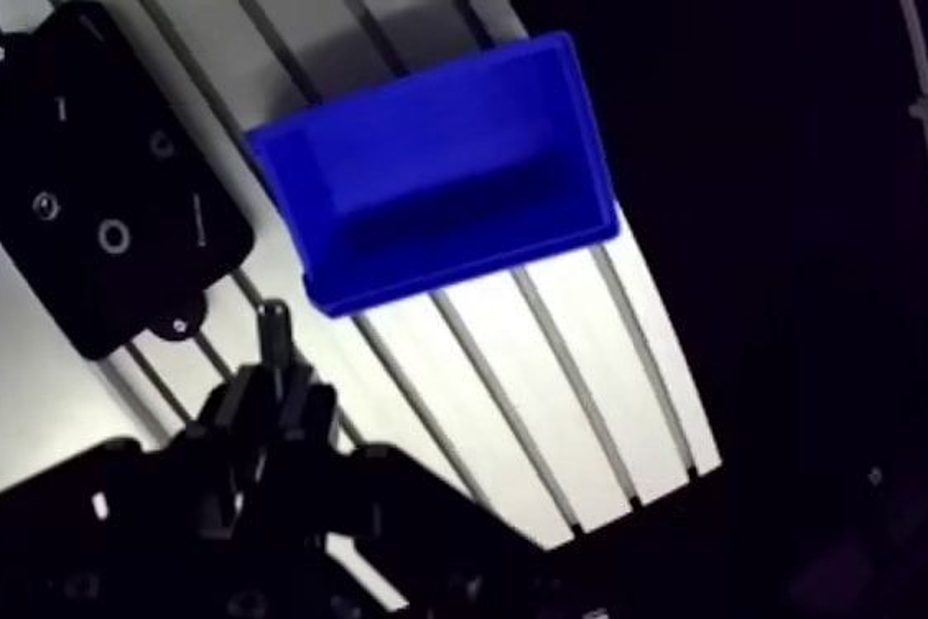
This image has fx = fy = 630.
Q1. Could you tell me whether the blue bin would fit into a gap 16 cm wide? Reply YES or NO.
A1. YES

